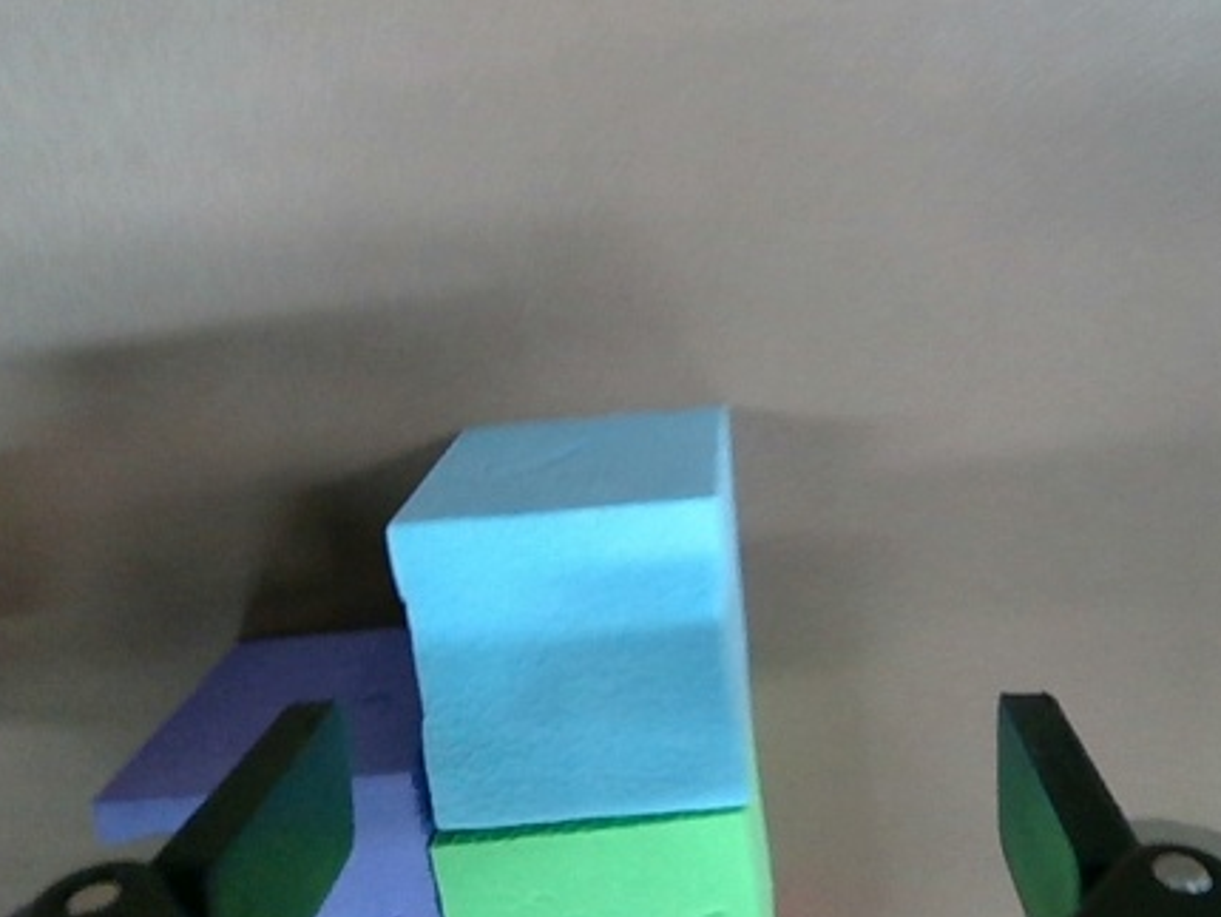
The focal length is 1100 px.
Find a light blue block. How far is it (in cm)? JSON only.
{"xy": [566, 574], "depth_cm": 18.8}
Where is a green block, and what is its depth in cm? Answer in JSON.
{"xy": [631, 907], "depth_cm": 20.1}
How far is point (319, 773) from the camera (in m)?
0.138
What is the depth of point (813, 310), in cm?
24.0
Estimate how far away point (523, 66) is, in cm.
22.9
